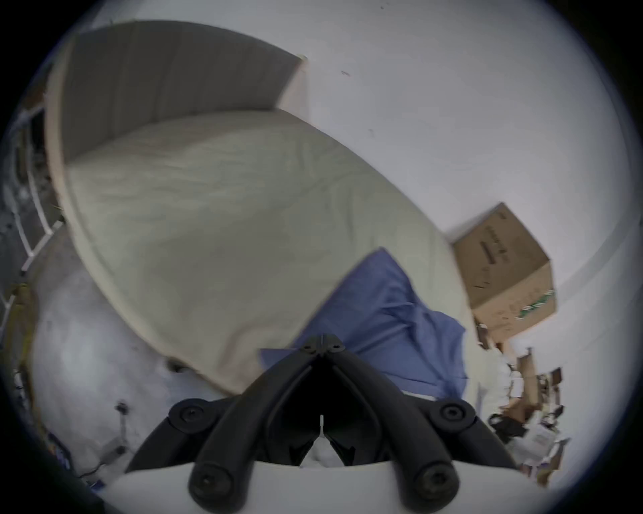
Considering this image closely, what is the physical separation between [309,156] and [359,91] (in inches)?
25.05

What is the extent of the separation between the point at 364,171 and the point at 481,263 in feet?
2.766

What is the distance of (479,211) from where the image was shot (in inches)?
37.86

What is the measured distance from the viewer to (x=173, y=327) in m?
0.176

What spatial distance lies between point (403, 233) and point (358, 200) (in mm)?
230

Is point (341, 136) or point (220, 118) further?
point (341, 136)

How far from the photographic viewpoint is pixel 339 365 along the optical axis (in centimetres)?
7.7

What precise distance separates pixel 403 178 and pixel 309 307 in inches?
41.73

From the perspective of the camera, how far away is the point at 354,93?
80.1 centimetres

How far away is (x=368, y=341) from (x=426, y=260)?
50.9cm

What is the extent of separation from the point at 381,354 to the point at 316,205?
0.372 meters

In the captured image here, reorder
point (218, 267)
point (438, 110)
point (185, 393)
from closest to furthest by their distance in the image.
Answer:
point (185, 393) → point (218, 267) → point (438, 110)

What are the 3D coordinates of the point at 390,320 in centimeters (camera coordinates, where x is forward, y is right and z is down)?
(38.0, 14.8, 13.4)

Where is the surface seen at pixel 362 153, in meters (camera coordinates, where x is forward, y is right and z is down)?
(1.020, 0.244, -0.628)

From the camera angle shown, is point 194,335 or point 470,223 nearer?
point 194,335

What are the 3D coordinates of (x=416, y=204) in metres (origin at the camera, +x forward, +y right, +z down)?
(1.105, 0.610, -0.342)

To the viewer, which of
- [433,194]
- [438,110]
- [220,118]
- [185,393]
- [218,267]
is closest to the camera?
[185,393]

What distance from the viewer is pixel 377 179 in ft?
3.047

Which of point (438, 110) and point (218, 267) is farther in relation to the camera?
point (438, 110)

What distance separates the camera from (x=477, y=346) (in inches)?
24.94

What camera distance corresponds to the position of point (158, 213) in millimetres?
233

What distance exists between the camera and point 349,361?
0.077 meters

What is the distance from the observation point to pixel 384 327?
362mm
